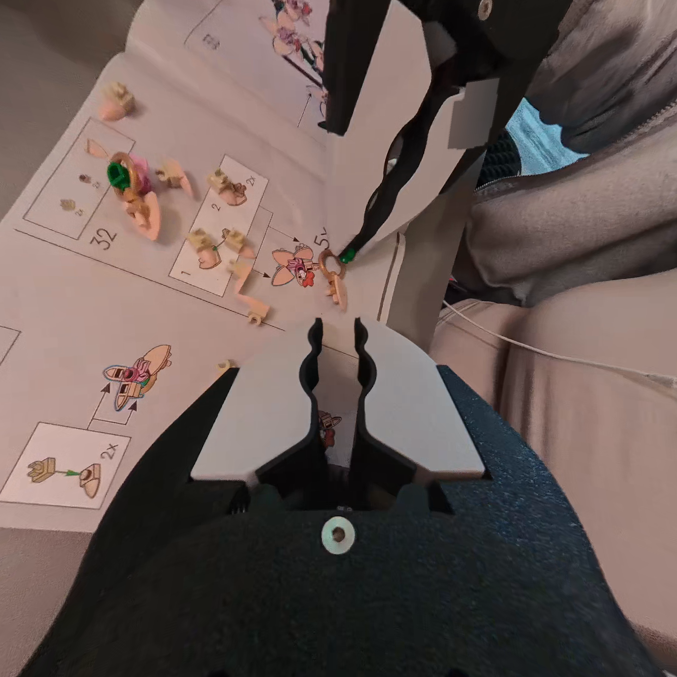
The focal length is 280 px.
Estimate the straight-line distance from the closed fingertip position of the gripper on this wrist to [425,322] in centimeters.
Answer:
8.7

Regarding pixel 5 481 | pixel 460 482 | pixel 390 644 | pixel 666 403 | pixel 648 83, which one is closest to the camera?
pixel 390 644

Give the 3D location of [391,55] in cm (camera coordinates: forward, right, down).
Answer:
(10.0, 1.9, -10.0)

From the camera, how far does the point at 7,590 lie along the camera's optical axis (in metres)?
0.093

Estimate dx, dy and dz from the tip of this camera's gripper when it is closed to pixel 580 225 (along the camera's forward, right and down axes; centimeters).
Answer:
(11.9, 22.3, -9.6)

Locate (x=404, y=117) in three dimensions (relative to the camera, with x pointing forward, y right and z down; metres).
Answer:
(0.115, 0.027, -0.089)

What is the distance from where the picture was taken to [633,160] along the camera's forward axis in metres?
0.235

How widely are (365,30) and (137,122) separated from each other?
110 millimetres

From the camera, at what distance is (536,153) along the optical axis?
104.8cm

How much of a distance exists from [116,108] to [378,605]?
0.645ft

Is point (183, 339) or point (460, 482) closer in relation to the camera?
point (460, 482)

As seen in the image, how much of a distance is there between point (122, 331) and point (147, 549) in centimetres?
9.6

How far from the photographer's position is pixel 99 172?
123 millimetres

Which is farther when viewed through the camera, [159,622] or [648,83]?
[648,83]

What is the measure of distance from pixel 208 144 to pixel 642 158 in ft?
1.081

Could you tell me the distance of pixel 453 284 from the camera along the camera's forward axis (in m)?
0.360

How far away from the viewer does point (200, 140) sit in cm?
14.6

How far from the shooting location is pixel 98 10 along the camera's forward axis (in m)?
0.133

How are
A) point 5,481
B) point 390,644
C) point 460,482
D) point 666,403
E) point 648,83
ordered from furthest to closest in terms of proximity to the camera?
point 648,83 > point 666,403 > point 5,481 > point 460,482 > point 390,644

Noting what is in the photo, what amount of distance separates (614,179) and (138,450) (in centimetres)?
38.5

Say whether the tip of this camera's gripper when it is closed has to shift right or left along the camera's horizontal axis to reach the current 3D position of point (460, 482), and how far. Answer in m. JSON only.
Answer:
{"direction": "right", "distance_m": 0.026}

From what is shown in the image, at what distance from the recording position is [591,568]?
0.049 m

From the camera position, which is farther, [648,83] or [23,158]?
[648,83]

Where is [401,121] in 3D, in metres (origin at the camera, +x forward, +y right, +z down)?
(0.115, 0.026, -0.088)

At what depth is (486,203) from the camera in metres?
0.316

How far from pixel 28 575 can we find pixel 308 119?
0.249 meters

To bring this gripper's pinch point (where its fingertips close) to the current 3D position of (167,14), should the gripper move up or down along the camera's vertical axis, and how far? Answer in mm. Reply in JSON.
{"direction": "up", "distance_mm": 153}
